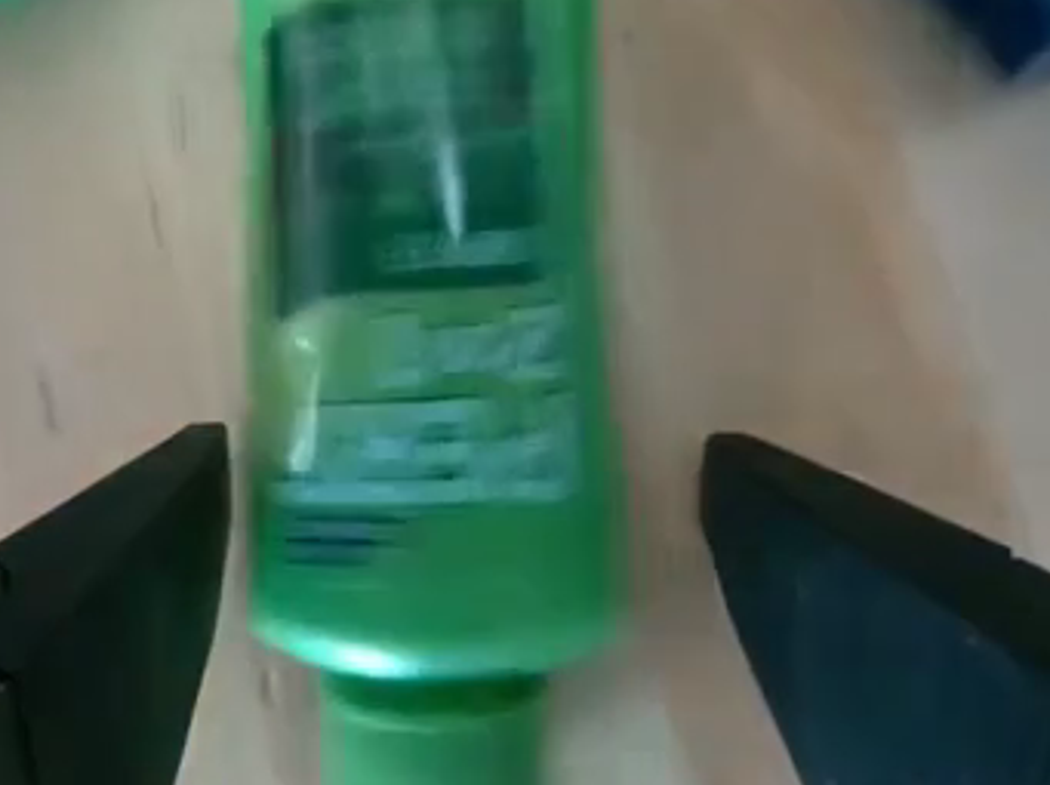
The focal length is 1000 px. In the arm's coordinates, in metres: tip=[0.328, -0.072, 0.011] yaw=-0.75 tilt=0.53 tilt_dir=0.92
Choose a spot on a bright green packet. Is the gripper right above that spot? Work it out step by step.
Bright green packet: pixel (417, 287)
Going straight down, the gripper lands at: (469, 470)
Error right in the image ≈ -0.005 m
Error up in the image ≈ 0.016 m
Image right, in the arm's axes = (cos(yaw), sin(yaw)) = (cos(-0.75), sin(-0.75)) = (0.732, -0.682)
Image up, in the arm's axes = (-sin(yaw), cos(yaw)) = (0.682, 0.732)
Move = error right · image right + error up · image up = -0.005 · (0.732, -0.682) + 0.016 · (0.682, 0.732) = (0.007, 0.015) m
Target = tip + move = (0.328, -0.072) + (0.007, 0.015) = (0.335, -0.057) m
Distance to move = √(0.007² + 0.015²) = 0.017 m
Lined up (within 0.02 m)? 0.017 < 0.02, so yes
